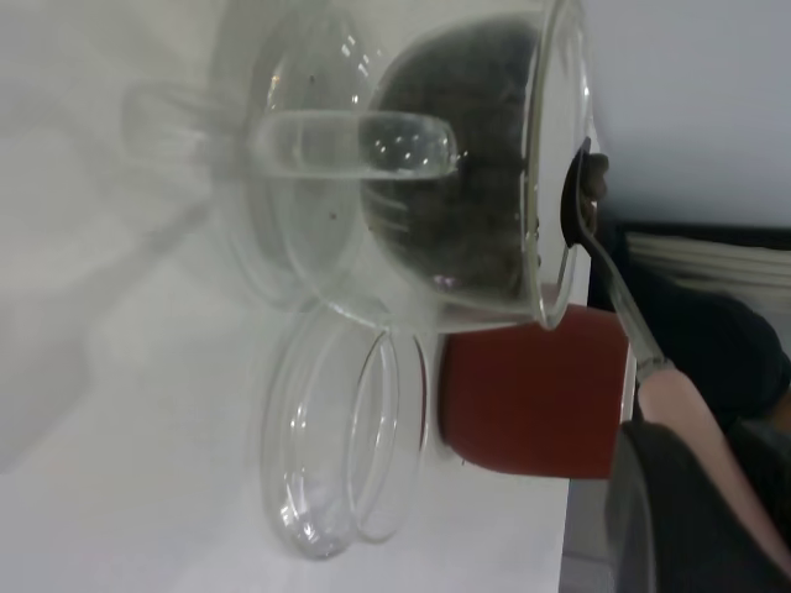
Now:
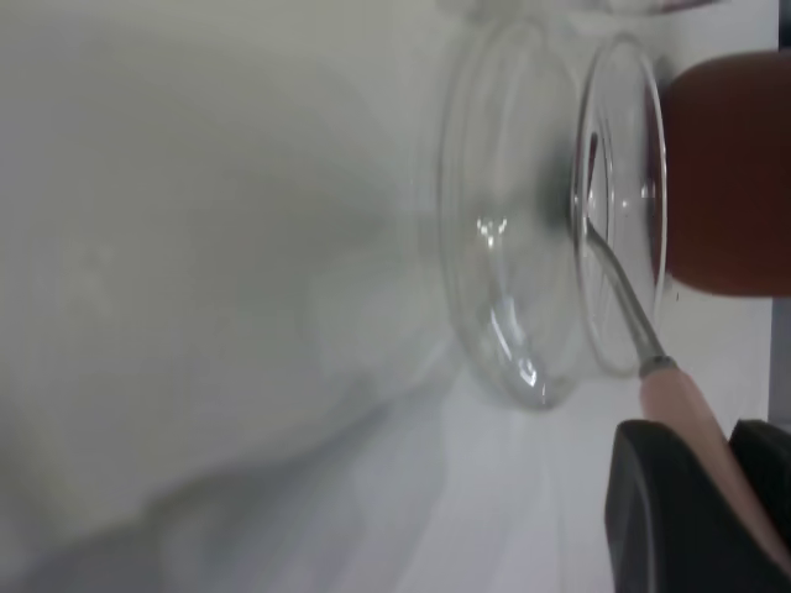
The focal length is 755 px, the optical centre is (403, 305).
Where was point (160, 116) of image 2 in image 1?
[91, 408]
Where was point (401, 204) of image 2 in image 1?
[232, 432]
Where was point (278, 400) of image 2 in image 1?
[130, 570]
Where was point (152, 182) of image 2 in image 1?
[80, 446]
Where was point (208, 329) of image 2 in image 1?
[95, 528]
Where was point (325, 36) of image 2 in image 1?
[197, 339]
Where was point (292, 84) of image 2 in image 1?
[171, 372]
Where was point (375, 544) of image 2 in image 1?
out of view
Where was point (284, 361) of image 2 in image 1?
[138, 544]
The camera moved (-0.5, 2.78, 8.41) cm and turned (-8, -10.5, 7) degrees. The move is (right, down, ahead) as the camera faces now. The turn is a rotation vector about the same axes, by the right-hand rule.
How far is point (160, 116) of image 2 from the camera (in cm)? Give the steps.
Match in image 1: (91, 408)
Lens distortion: small
Corrected for the turn = (91, 408) rotated by (8, 10.5, -7) degrees = (253, 326)
Disparity in y = 326 − 116 = 210 px
Pixels from centre = 326 − 305 = 21 px
Depth = (focal length × move down − pixels from centre × move ahead) ÷ disparity = (755 × 2.78 − 21 × 8.41) ÷ 210 = (2098.9 − 176.61) ÷ 210 = 1922.29 ÷ 210 = 9.2 cm
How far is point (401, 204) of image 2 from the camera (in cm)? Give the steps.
Match in image 1: (232, 432)
Lens distortion: small
Corrected for the turn = (232, 432) rotated by (8, 10.5, -7) degrees = (384, 335)
Disparity in y = 335 − 204 = 131 px
Pixels from centre = 335 − 305 = 30 px
Depth = (focal length × move down − pixels from centre × move ahead) ÷ disparity = (755 × 2.78 − 30 × 8.41) ÷ 131 = (2098.9 − 252.3) ÷ 131 = 1846.6 ÷ 131 = 14.1 cm
